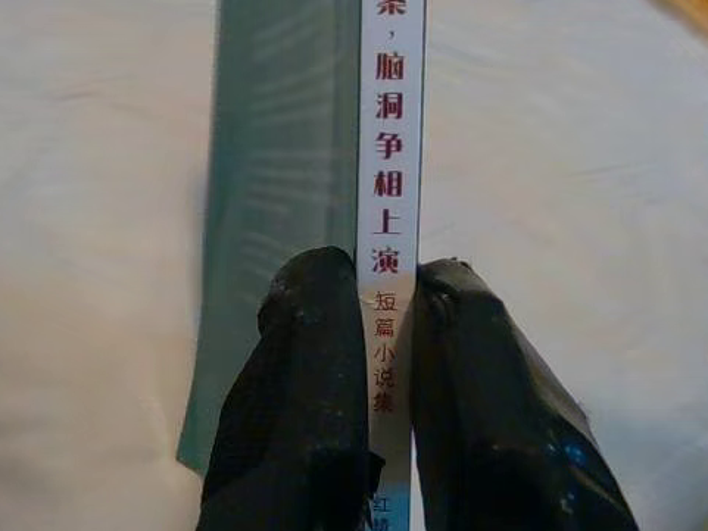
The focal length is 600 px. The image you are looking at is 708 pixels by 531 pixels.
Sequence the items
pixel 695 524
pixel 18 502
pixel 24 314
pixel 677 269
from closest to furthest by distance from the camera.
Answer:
1. pixel 18 502
2. pixel 24 314
3. pixel 695 524
4. pixel 677 269

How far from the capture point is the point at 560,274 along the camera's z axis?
346mm

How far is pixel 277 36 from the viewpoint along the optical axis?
16.5 cm

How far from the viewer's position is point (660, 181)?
0.41 meters

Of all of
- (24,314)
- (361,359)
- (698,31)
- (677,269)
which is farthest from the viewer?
(698,31)

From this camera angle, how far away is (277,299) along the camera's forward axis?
8.4 cm

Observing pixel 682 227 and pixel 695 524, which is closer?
pixel 695 524

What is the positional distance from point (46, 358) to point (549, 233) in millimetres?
279

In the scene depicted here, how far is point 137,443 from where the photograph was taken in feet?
0.80

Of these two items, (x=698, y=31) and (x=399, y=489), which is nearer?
(x=399, y=489)

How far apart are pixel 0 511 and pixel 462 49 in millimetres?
414

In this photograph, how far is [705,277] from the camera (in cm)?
36.9

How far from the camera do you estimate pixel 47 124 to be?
335 mm

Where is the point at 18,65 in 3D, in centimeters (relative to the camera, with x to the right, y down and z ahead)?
(-21.0, -12.5, 36.0)

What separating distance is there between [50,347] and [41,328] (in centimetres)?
1.1

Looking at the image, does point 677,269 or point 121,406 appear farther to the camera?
point 677,269

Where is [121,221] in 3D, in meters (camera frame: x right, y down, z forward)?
(-0.120, -0.023, 0.304)

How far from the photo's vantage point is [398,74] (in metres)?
0.08

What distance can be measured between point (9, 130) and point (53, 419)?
178mm

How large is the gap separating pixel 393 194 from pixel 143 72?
1.128 ft

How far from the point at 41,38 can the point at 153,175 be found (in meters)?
0.15

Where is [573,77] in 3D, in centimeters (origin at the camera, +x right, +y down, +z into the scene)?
(17.2, -14.8, 46.7)

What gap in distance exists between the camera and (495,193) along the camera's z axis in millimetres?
374
